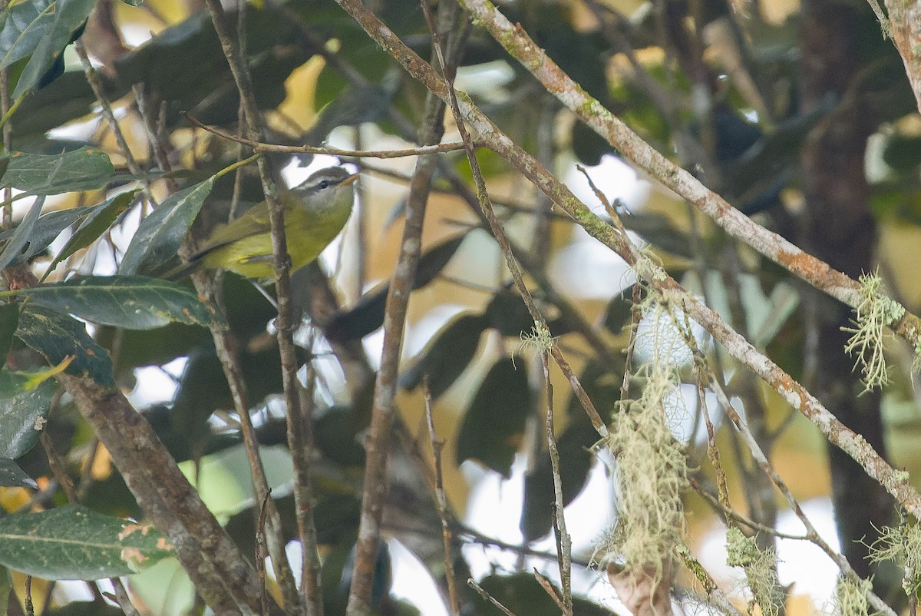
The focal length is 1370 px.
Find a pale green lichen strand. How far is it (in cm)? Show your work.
Location: (871, 331)
Edges: (869, 390), (874, 274)
Size in pixels = √((874 − 869)² + (390 − 274)²) = 116 px
Actual size ≈ 5.9 cm
Depth = focal length × actual size ÷ size in pixels = 1370 × 5.9 ÷ 116 = 69.7 cm
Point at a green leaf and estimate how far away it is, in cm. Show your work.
Location: (127, 302)
Edges: (17, 290), (219, 312)
Size in pixels = √((219 − 17)² + (312 − 290)²) = 203 px
Actual size ≈ 10.7 cm
Depth = focal length × actual size ÷ size in pixels = 1370 × 10.7 ÷ 203 = 72.2 cm
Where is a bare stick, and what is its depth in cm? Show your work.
Location: (331, 150)
Edges: (187, 119), (457, 150)
Size in pixels = √((457 − 187)² + (150 − 119)²) = 272 px
Actual size ≈ 14.1 cm
Depth = focal length × actual size ÷ size in pixels = 1370 × 14.1 ÷ 272 = 71.0 cm
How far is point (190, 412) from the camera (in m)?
1.025
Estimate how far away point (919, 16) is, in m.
0.699
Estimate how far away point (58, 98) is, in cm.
104.3
